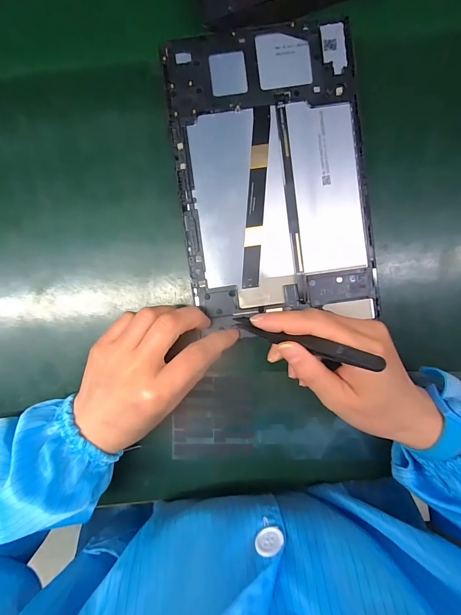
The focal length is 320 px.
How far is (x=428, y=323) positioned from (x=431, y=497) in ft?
0.47

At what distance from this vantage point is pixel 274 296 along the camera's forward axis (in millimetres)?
264

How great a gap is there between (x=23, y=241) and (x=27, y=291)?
4.6 centimetres

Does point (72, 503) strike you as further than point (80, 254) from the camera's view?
No

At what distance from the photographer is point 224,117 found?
0.840 feet

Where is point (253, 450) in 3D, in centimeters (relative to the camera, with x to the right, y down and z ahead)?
(2.2, 13.4, 30.0)

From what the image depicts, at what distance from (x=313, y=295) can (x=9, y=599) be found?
0.950 ft

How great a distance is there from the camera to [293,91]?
0.832 ft

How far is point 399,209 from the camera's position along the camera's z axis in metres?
0.28

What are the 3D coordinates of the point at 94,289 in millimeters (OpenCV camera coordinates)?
(-124, -16, 289)

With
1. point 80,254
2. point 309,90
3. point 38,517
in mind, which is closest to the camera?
point 38,517

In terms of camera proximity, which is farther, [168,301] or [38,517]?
[168,301]

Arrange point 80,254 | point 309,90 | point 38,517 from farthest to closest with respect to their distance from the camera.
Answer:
point 80,254
point 309,90
point 38,517

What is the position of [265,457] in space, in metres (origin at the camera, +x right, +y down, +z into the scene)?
(0.033, 0.143, 0.303)

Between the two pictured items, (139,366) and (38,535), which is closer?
(139,366)

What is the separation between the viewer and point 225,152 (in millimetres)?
257

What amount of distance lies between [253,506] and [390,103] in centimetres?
35.9

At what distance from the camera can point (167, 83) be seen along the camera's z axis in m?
0.25

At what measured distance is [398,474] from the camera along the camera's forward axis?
0.845ft

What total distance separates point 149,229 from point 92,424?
16.7 cm

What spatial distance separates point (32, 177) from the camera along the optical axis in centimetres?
28.7

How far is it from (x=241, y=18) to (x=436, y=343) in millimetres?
319

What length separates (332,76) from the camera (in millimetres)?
253
